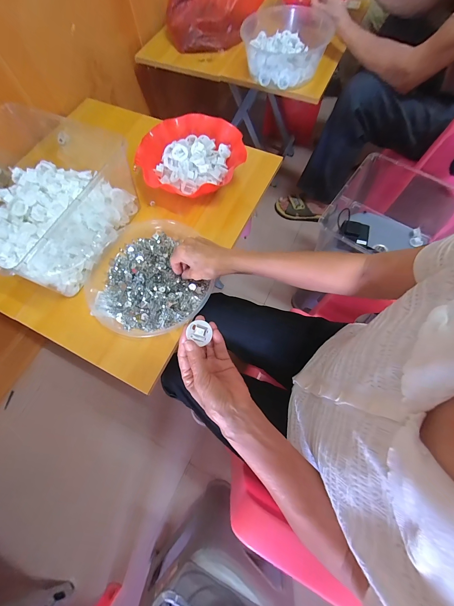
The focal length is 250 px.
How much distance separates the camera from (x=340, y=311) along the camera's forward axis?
615 millimetres

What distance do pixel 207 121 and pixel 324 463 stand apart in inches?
26.75

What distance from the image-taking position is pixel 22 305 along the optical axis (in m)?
0.49

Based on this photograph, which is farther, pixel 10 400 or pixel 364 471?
pixel 10 400

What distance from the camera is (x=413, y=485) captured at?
163 mm

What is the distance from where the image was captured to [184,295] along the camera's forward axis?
0.47 meters

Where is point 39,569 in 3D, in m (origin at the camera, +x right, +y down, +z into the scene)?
(-0.555, 0.788, 0.752)

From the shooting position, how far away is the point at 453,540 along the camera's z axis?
139 millimetres

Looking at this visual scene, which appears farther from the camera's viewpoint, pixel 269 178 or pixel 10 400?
pixel 10 400

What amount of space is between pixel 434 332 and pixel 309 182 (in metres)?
0.93

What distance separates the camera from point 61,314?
47.7cm

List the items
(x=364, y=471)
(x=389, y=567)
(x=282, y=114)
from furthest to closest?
(x=282, y=114)
(x=364, y=471)
(x=389, y=567)

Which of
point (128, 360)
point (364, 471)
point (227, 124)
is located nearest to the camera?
point (364, 471)

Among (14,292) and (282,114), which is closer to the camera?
(14,292)

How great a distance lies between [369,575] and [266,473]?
0.12 metres

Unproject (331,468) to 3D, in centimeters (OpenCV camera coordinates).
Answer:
(11.1, 17.7, 27.1)

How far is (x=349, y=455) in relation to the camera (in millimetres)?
251

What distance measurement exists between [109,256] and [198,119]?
373 millimetres

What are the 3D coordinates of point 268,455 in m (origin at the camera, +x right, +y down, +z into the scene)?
(0.049, 0.179, 0.297)

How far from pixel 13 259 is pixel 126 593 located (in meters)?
1.01

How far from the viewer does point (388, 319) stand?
0.938ft

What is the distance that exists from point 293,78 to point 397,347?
2.602 feet

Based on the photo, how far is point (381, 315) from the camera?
0.31 metres
